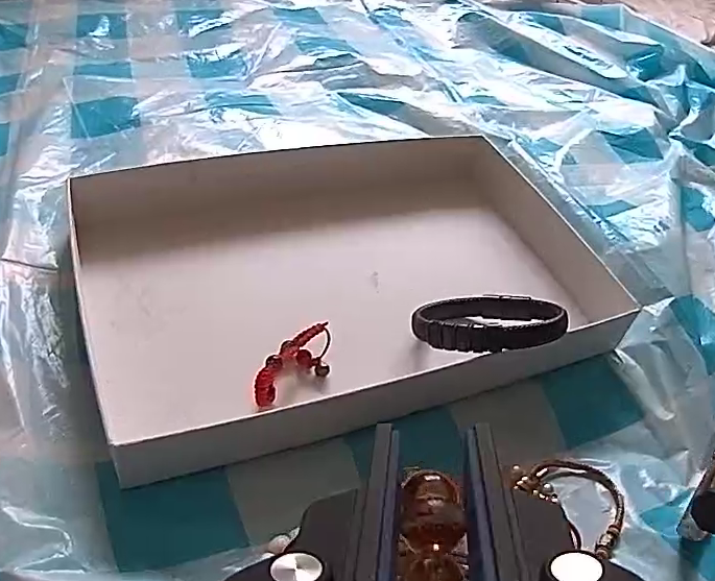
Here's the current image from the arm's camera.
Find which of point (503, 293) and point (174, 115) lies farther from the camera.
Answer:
Point (174, 115)
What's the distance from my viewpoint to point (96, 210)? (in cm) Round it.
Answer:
About 36 centimeters
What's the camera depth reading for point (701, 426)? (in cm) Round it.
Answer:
About 32 centimeters
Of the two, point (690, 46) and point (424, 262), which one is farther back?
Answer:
Point (690, 46)
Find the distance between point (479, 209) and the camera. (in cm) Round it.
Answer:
About 45 centimeters
